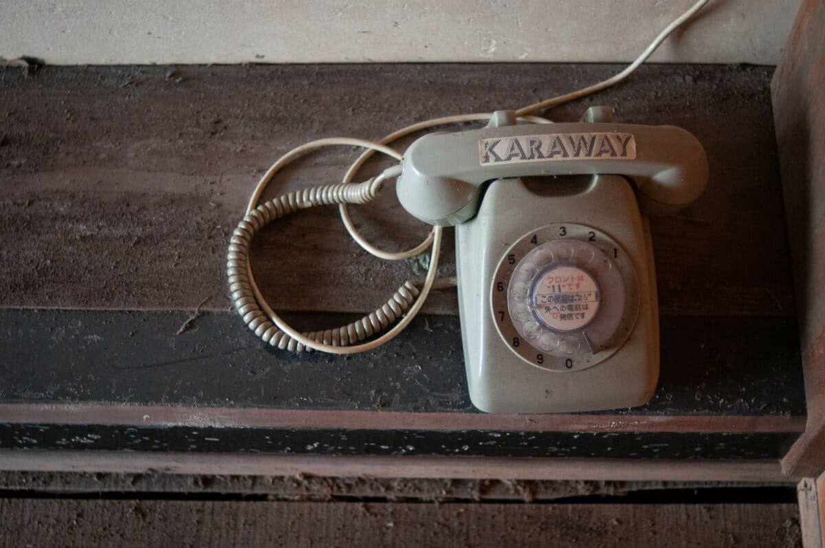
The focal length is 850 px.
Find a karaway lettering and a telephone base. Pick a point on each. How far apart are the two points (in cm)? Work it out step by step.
Karaway lettering: pixel (557, 148), depth ≈ 62.8 cm
Telephone base: pixel (491, 320), depth ≈ 64.0 cm
Offset in the image plane ≈ 13.6 cm
Depth offset = 64.0 - 62.8 = 1.2 cm
Distance = √(offset in the image plane² + depth offset²) = √(13.6² + 1.2²) = 13.7 cm
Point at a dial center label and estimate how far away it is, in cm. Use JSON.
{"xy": [566, 298], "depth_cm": 62.8}
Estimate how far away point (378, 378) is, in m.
0.722
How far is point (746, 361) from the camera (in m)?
0.719
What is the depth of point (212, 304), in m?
0.745
